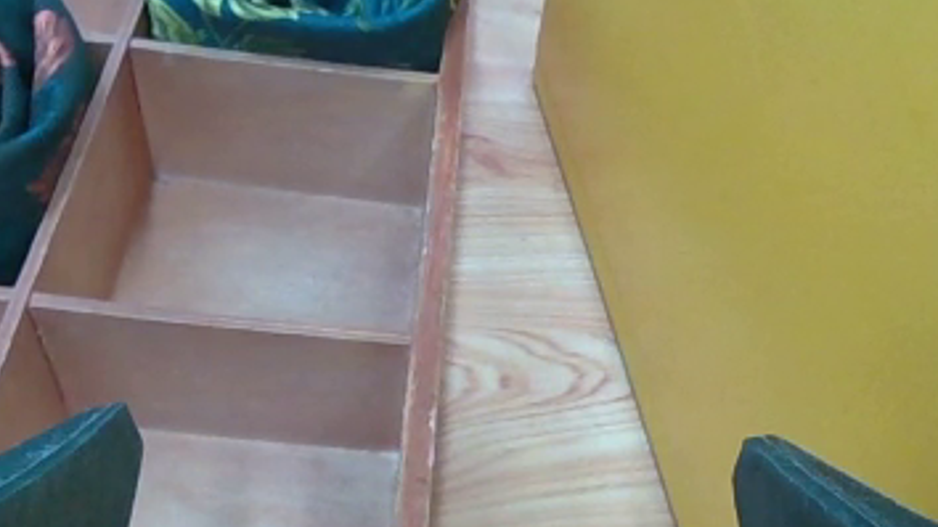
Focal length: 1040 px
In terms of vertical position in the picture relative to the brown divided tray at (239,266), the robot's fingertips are further down.
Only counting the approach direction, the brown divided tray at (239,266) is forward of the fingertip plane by 11.1 cm.
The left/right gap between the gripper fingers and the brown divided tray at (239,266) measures 5.7 cm to the left.
